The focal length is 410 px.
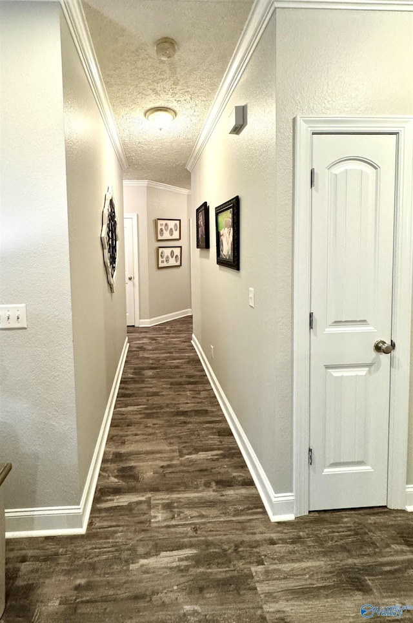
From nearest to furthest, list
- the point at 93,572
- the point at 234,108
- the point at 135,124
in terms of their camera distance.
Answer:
1. the point at 93,572
2. the point at 234,108
3. the point at 135,124

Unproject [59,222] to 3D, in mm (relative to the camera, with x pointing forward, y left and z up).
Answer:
(1897, 688, 415)

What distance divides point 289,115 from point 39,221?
1.28m

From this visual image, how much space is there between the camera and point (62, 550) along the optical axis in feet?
6.30

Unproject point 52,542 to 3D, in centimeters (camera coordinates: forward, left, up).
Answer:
(198, 75, -113)

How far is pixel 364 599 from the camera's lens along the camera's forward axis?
1.62 meters

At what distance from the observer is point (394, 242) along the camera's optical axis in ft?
6.76

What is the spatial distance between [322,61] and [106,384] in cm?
268

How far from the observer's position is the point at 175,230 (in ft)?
27.1

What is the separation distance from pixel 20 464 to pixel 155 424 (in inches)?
56.2

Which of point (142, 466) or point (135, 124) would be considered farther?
point (135, 124)

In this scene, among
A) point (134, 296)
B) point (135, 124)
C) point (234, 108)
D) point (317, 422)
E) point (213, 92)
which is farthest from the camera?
point (134, 296)

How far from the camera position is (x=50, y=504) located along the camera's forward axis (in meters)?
2.05

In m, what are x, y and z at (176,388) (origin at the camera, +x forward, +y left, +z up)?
(4.21, 0.31, -0.80)

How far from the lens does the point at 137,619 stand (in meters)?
1.55

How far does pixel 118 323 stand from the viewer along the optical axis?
4680mm

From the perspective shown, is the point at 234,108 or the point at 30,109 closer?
the point at 30,109

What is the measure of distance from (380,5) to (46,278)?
204 centimetres

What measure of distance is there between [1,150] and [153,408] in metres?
2.49

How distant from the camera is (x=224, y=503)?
228cm

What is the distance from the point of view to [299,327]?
2.04 metres

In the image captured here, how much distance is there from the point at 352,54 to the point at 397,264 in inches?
40.8

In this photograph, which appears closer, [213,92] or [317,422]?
[317,422]
